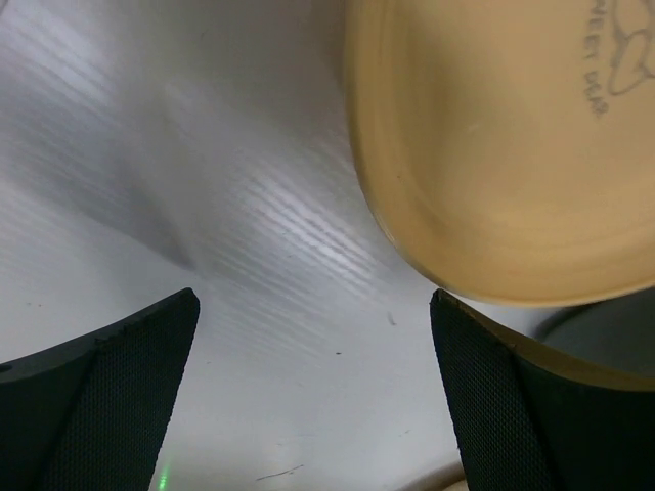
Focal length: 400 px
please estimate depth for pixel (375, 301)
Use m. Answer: 0.18
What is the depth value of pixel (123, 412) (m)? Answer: 0.09
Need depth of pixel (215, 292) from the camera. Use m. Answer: 0.16
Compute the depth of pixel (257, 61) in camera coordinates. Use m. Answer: 0.11
